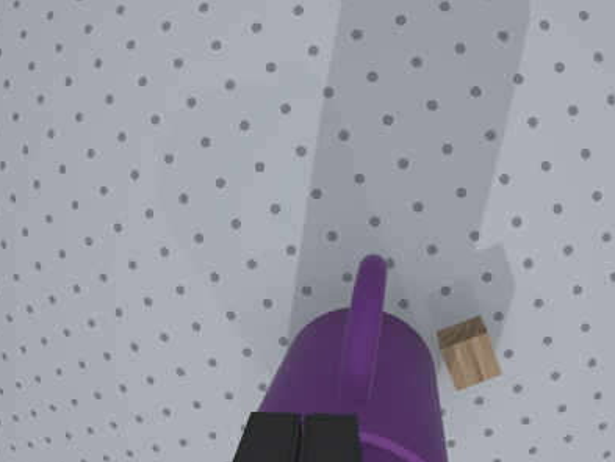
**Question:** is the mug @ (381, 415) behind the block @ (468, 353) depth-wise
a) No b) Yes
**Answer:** a

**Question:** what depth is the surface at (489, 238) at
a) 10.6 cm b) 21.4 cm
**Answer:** b

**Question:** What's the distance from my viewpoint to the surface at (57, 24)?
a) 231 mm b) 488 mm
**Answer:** a

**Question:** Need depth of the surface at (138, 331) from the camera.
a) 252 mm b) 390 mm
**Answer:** a

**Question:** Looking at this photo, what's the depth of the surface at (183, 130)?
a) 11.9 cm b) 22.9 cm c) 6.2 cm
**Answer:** b

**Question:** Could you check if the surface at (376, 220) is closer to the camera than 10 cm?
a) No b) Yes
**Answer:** a

